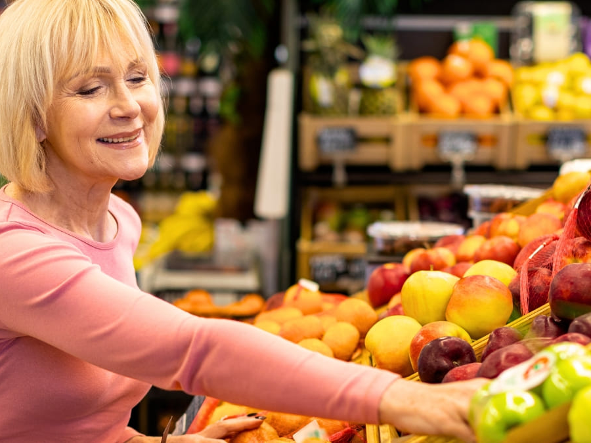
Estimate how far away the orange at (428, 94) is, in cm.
379.5
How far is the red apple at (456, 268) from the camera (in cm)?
174.7
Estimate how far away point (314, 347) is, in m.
1.711
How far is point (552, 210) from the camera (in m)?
1.954
